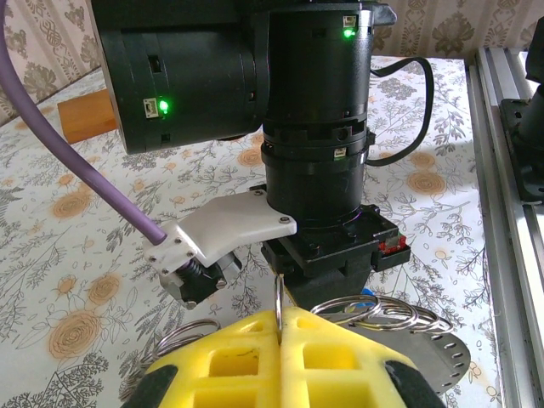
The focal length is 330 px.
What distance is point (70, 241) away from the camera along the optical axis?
339 millimetres

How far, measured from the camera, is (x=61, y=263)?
0.32 metres

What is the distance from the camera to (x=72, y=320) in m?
0.27

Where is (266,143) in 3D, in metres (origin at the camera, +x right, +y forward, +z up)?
(-0.004, 0.176, 0.033)

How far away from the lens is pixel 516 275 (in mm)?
268

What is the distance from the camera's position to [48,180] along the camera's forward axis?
42.0 centimetres

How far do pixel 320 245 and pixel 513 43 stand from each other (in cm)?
64.0

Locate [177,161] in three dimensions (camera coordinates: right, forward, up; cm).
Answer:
(-12.5, 42.4, 5.6)

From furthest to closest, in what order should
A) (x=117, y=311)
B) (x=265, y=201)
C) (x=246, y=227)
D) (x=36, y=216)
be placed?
(x=36, y=216) > (x=117, y=311) > (x=265, y=201) > (x=246, y=227)

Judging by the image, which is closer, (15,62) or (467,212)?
(467,212)

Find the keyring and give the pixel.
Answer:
[413,320]

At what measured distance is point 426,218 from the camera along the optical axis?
0.32 m

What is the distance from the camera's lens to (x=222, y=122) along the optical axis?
0.14 m

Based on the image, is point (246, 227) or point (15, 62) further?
point (15, 62)

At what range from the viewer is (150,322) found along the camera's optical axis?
0.27m

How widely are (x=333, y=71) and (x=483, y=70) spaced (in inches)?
20.40

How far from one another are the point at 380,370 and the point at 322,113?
0.12 metres

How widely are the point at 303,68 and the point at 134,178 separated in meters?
0.32
